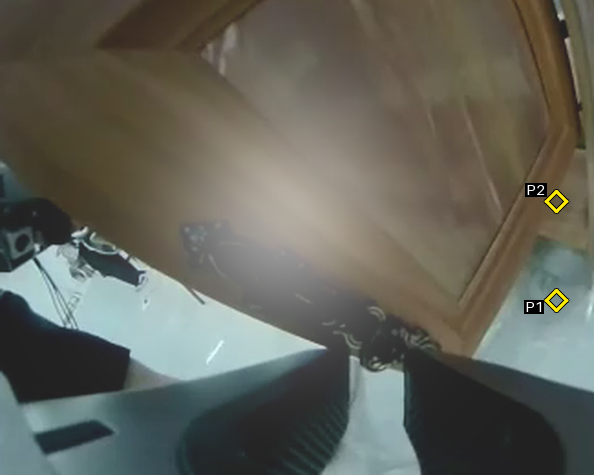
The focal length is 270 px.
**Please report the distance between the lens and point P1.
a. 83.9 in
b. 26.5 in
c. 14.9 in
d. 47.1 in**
c

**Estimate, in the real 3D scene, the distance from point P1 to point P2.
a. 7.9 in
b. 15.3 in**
a

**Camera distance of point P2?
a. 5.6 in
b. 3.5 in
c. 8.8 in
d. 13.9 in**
d

